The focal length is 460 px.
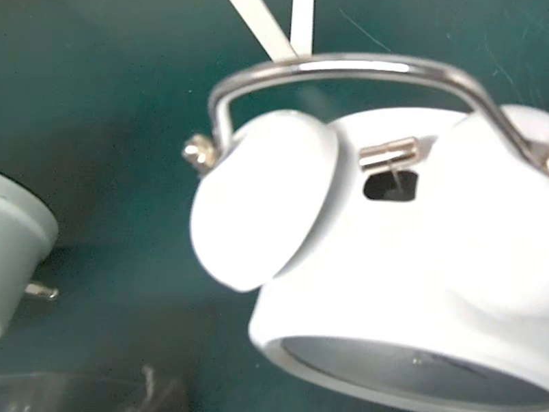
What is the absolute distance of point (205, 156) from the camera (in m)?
0.108

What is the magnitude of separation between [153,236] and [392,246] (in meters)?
0.163

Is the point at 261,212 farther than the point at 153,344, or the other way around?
the point at 153,344

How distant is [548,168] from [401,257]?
34mm

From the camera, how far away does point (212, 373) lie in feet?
0.648

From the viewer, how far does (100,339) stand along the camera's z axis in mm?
229

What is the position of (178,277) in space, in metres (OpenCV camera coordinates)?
(-0.038, 0.028, 0.222)

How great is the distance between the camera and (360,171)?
0.339 feet

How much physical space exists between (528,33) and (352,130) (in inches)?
5.35

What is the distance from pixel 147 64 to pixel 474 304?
254mm

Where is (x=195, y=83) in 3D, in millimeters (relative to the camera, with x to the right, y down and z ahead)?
(-40, -65, 268)

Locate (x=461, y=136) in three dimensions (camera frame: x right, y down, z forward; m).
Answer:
(0.040, -0.014, 0.090)

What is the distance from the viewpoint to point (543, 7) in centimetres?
18.6

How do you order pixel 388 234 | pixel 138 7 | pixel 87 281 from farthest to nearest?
pixel 138 7, pixel 87 281, pixel 388 234

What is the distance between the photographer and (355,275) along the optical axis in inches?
3.77

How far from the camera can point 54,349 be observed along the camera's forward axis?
0.239m

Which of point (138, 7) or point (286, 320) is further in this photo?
point (138, 7)

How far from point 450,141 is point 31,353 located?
218 millimetres

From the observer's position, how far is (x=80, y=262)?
0.252 meters

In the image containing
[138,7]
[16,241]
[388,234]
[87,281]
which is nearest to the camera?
[388,234]

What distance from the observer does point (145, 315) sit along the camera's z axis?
0.731 feet

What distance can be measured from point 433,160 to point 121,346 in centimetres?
17.1

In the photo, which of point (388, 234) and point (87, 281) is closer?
point (388, 234)
